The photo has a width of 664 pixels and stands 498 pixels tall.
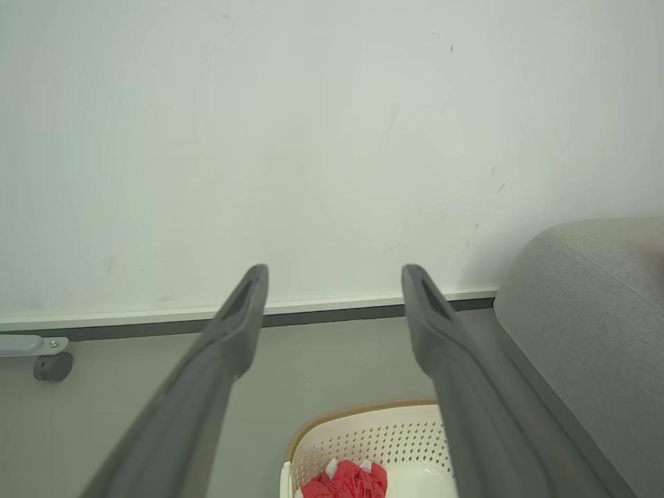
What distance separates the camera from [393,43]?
1.734 ft

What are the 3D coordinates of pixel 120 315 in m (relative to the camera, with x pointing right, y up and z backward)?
(-0.433, -0.136, -0.667)

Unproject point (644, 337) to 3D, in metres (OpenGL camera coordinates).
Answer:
(0.421, -0.119, -0.424)

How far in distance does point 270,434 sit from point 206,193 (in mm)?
433

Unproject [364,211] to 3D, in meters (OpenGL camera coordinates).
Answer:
(0.065, 0.074, -0.663)

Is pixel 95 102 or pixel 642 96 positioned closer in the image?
pixel 95 102

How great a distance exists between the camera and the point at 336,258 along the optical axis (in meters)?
0.704

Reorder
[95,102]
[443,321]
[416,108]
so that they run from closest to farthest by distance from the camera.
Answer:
1. [443,321]
2. [95,102]
3. [416,108]

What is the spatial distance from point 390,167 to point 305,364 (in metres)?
0.429

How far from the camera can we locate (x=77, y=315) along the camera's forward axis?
0.654 m

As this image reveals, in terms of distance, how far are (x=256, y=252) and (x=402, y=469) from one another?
1.521 ft

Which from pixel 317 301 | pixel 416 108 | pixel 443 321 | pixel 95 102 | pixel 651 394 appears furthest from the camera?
pixel 317 301

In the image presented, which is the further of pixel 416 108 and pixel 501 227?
pixel 501 227

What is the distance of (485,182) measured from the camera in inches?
26.83

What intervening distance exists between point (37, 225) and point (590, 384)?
0.937 metres

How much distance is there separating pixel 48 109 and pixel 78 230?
20.0 centimetres

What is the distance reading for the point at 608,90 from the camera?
0.627m

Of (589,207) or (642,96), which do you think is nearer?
(642,96)

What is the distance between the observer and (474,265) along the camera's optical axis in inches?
31.01

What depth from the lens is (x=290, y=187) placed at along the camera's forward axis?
0.613 metres

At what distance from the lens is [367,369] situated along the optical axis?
685mm

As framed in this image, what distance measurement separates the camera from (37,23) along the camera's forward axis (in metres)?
0.433

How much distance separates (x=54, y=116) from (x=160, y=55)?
0.187 m
